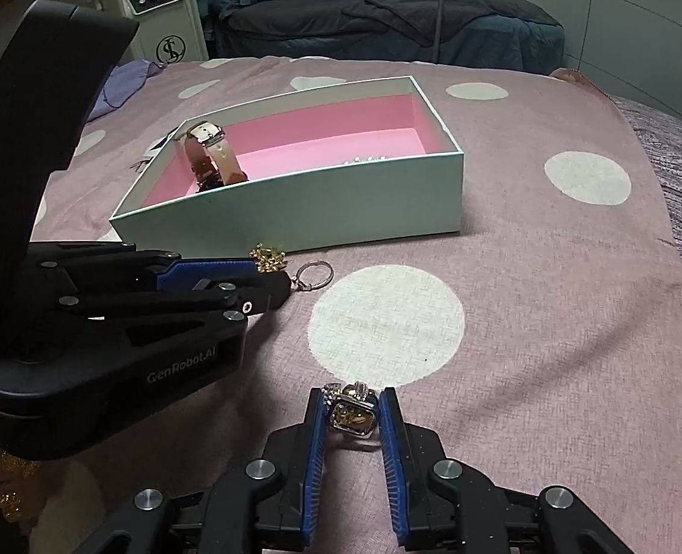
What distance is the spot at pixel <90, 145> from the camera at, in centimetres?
Estimated at 40.1 cm.

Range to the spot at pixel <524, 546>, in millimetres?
56 mm, roughly.

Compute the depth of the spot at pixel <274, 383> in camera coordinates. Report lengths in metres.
I'd say 0.147 m.

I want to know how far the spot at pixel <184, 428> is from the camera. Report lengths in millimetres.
About 137 mm.

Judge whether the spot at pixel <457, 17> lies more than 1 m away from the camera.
No.

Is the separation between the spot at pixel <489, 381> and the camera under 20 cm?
Yes.

